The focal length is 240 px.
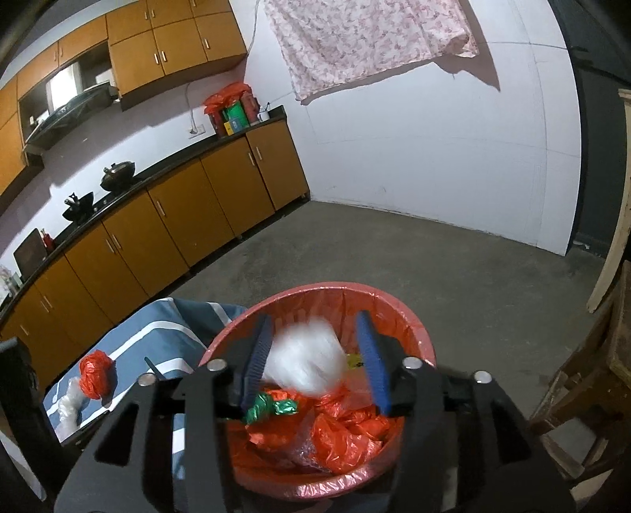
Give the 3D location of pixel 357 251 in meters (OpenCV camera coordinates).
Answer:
(0.224, -0.022, 1.264)

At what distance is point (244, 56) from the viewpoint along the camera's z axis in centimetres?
150.2

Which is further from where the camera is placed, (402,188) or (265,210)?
(265,210)

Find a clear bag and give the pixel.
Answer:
(69, 403)

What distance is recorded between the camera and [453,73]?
0.681 meters

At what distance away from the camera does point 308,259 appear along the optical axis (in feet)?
4.436

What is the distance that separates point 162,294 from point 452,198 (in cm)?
196.4

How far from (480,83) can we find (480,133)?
230 millimetres

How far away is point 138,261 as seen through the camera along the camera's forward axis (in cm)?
130.1

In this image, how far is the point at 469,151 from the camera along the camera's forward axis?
867mm

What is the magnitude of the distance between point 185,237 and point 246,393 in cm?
167.2

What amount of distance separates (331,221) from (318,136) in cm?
61.3

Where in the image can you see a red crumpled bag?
[95,373]

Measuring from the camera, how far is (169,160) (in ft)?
5.520

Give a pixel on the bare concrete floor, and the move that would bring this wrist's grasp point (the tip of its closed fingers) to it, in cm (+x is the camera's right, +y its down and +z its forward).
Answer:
(434, 261), offset (53.8, -1.4, 87.9)

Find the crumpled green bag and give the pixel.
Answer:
(272, 407)

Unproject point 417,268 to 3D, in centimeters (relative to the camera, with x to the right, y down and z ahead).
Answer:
(45.3, 5.5, 101.1)

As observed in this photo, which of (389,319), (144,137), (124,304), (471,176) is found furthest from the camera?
(144,137)

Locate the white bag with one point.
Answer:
(304, 363)

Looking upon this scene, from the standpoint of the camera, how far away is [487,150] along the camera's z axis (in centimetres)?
79.3

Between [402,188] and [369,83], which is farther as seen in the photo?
[402,188]

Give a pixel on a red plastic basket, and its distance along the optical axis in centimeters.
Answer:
(394,300), 27.8 centimeters

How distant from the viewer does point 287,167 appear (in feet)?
6.023
